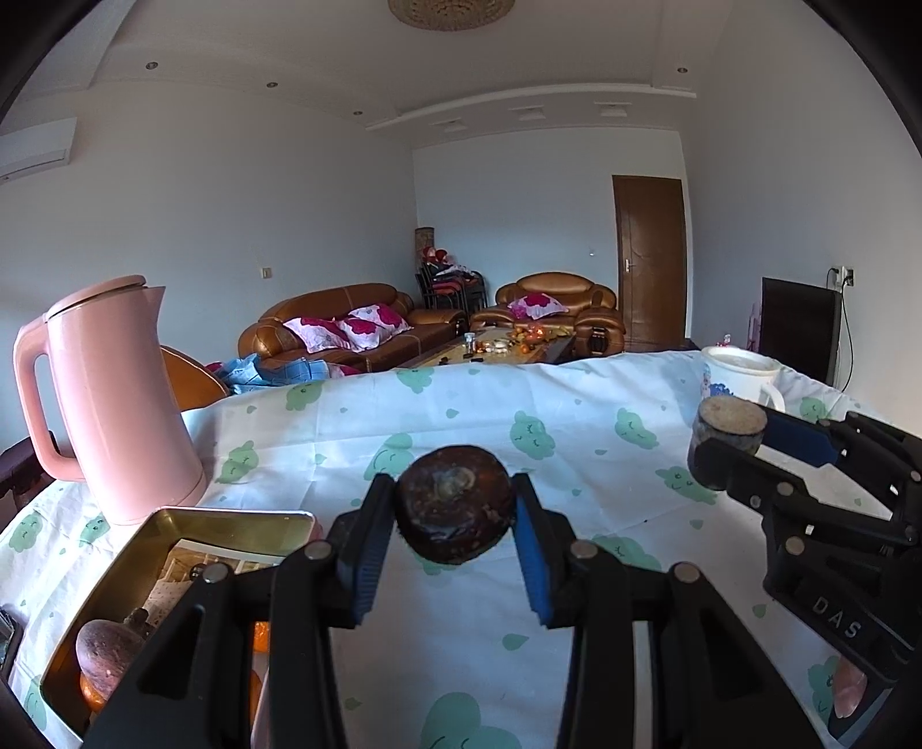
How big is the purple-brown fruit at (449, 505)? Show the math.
True size ≈ 3.7 cm
Edges: (401, 533), (507, 474)
Size in the image = √((507 − 401)² + (533 − 474)²) = 121 px
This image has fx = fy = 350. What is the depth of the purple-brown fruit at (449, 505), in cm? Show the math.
Depth = focal length × true size / size in the image = 350 × 3.7 / 121 = 10.7 cm
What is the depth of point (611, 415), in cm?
37.1
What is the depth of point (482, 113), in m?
3.027
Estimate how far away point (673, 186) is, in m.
3.039
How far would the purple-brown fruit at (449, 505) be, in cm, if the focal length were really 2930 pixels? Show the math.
Depth = focal length × true size / size in the image = 2930 × 3.7 / 121 = 89.6 cm
